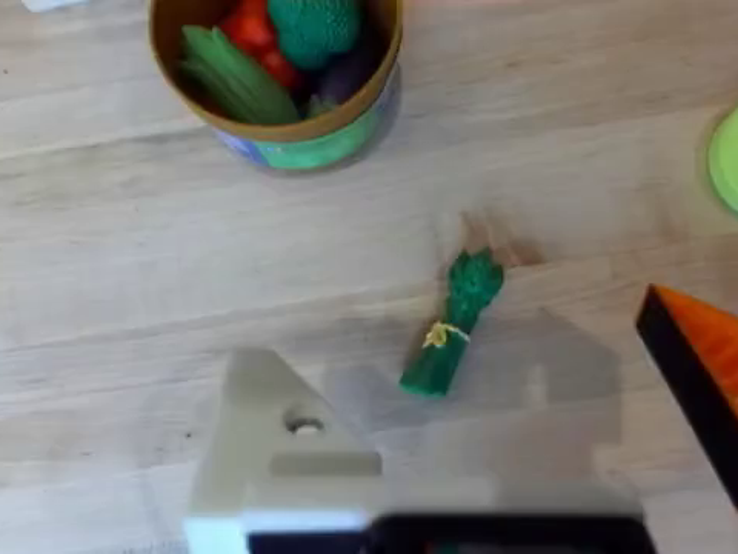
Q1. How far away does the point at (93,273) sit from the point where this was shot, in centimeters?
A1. Depth: 38.9 cm.

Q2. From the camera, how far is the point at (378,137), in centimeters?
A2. Approximately 39.4 cm.

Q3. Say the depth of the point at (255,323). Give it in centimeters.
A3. Depth: 37.6 cm.

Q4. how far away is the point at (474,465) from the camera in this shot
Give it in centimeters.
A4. I'd estimate 35.2 cm.

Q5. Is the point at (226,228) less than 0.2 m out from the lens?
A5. no

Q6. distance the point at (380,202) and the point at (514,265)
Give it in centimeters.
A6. Just about 10.0 cm.

